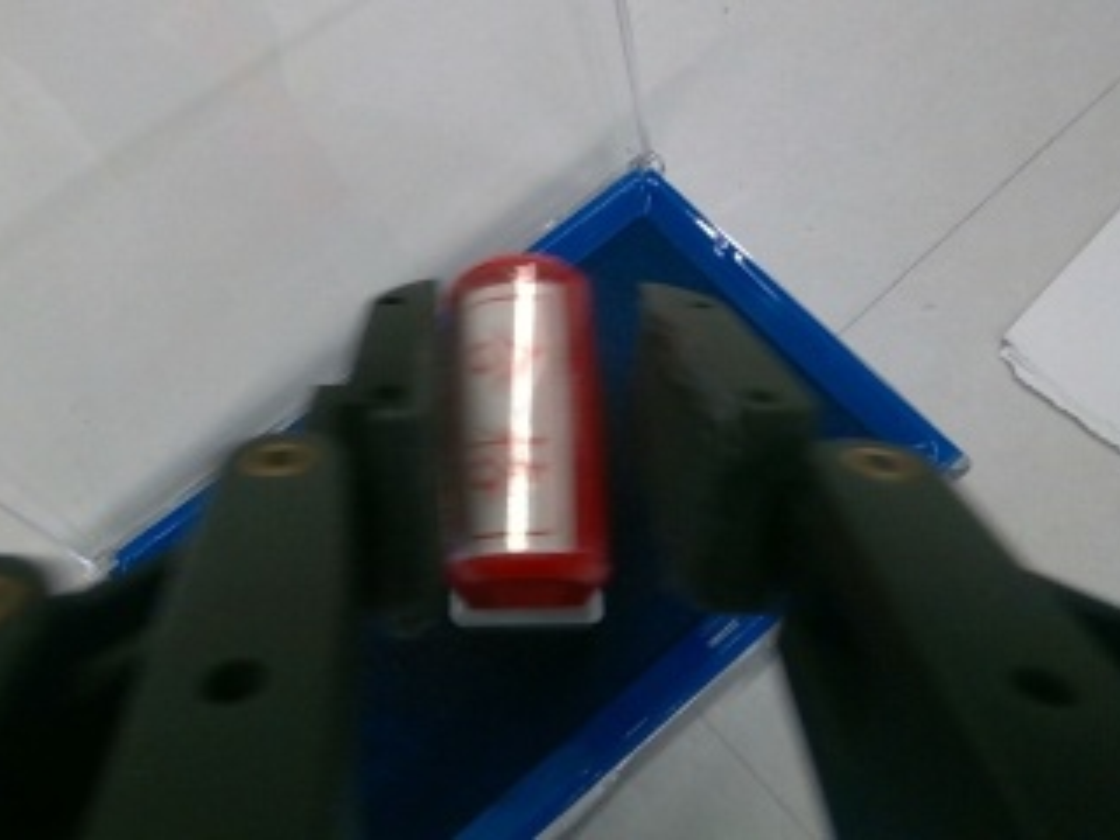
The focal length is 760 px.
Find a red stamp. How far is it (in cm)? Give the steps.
Pixel: (526, 435)
Edge pixels: (528, 257), (528, 624)
Span in pixels = 624 − 257 = 367 px
True span ≈ 5.1 cm
Distance from the camera = focal length × true span ÷ span in pixels = 760 × 5.1 ÷ 367 = 10.6 cm
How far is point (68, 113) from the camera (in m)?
0.196
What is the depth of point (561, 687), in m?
0.127
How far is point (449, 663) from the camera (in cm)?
13.0
